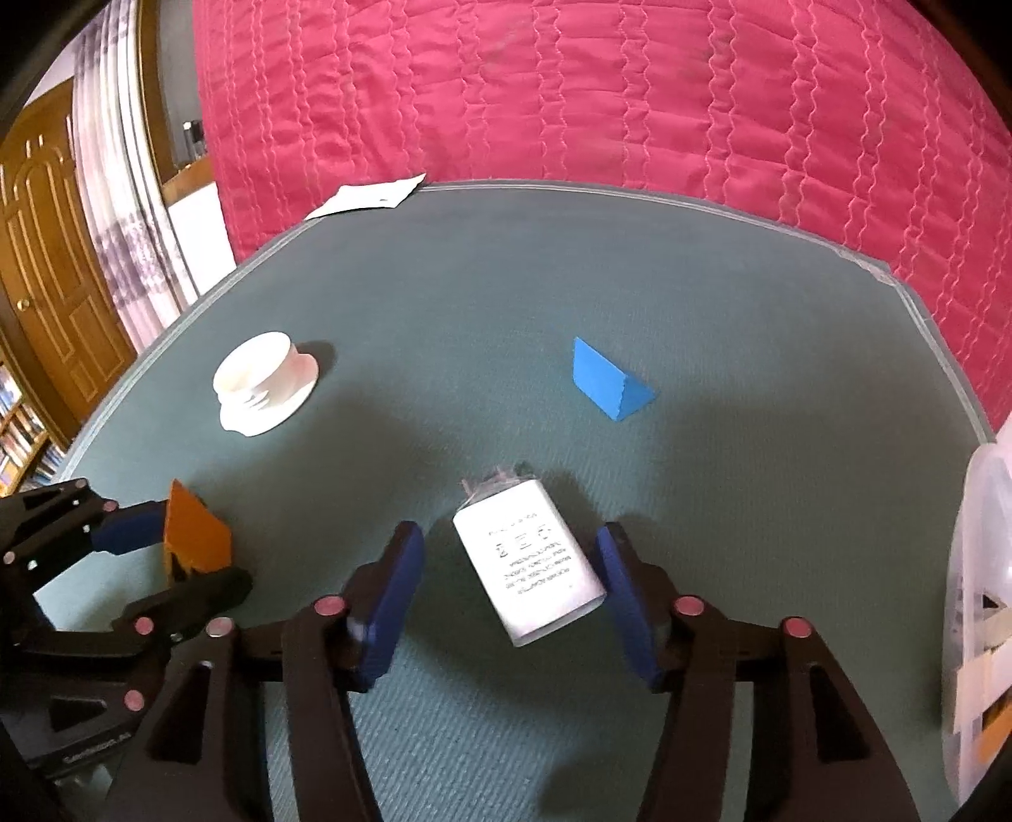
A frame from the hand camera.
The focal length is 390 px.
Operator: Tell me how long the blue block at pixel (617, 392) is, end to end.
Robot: 3.4 cm
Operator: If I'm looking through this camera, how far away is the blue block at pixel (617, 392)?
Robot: 14.7 cm
